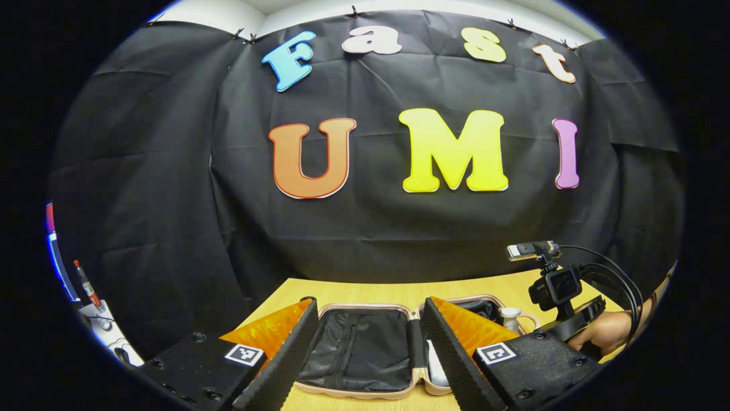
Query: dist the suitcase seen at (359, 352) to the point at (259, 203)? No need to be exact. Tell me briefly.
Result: Around 61 cm, point to point.
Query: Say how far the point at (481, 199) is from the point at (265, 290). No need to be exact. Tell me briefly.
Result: They're about 89 cm apart.
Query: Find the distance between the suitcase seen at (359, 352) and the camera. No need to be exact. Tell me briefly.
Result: Roughly 31 cm.
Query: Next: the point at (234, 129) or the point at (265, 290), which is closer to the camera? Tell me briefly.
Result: The point at (234, 129), I think.
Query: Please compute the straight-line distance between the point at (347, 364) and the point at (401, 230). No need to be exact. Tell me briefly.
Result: Approximately 46 cm.
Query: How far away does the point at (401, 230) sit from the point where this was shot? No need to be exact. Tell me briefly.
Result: It's roughly 64 cm from the lens.
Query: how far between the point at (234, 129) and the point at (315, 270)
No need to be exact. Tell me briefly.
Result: I'd say 66 cm.
